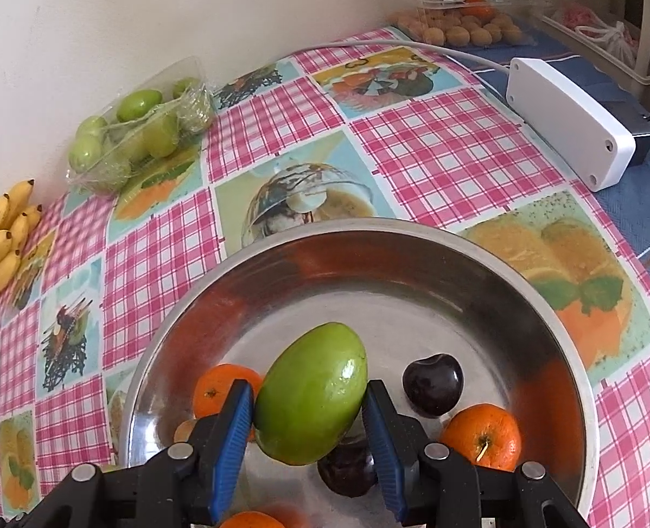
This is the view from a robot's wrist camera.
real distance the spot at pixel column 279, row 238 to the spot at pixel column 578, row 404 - 17 cm
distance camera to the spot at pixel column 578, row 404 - 10 cm
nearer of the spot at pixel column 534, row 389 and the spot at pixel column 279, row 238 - The spot at pixel column 534, row 389
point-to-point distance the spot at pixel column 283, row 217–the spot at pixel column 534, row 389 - 18 cm
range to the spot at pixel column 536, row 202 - 18 cm
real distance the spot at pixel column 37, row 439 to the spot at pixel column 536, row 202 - 46 cm
